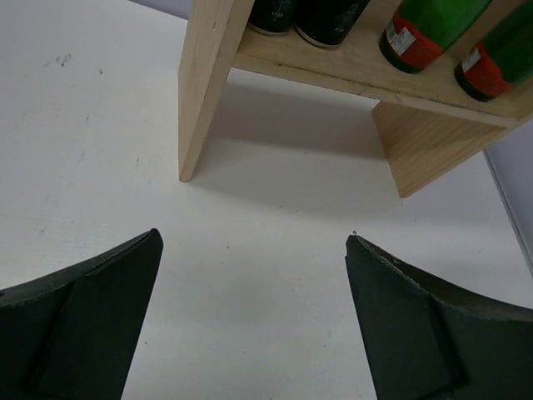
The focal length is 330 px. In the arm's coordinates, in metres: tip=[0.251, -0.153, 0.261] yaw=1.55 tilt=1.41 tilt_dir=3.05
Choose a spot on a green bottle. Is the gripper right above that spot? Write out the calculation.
Green bottle: at (422, 28)
Spot straight below the gripper: (171, 322)
Error right in the picture ≈ 0.162 m
Error up in the picture ≈ 0.240 m
Picture right, in the arm's axes = (cos(yaw), sin(yaw)) = (cos(1.55), sin(1.55)) = (0.021, 1.000)
Picture up, in the arm's axes = (-sin(yaw), cos(yaw)) = (-1.000, 0.021)
Move = error right * picture right + error up * picture up = 0.162 * (0.021, 1.000) + 0.240 * (-1.000, 0.021) = (-0.237, 0.167) m
New position = tip + move = (0.251, -0.153) + (-0.237, 0.167) = (0.014, 0.014) m
Distance to move = sqrt((-0.237)^2 + 0.167^2) = 0.290 m
Lined up (within 0.02 m)? 0.290 >= 0.02, so no
